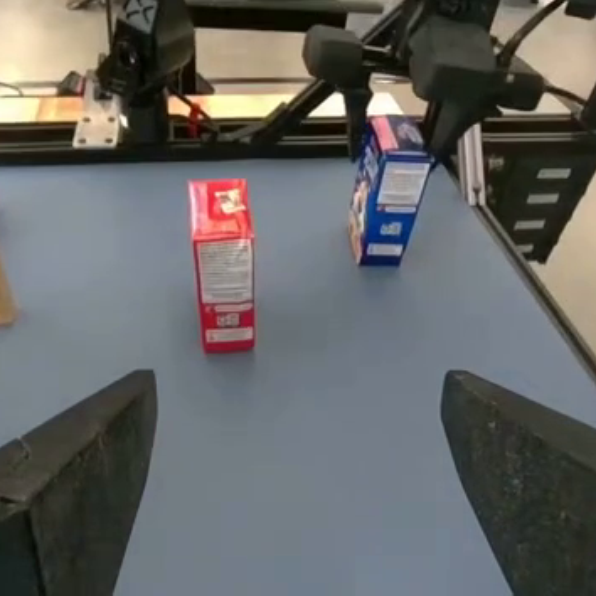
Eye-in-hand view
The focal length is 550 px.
**Looking at this frame, should the TCP go left to align with the red box near (223, 231)?**
yes

**how much further does the gripper need to advance to be level with the blue cereal box near (394, 159)
In mm, please.**
361

**For alignment with the blue cereal box near (394, 159), how should the TCP move sideways and vertically in the tool frame (mm)? Positive means right and up.**
105, 10

**Tell me whether the jaws would still fall short of the red box near (223, 231) once pushed 370 mm along their axis.**
no

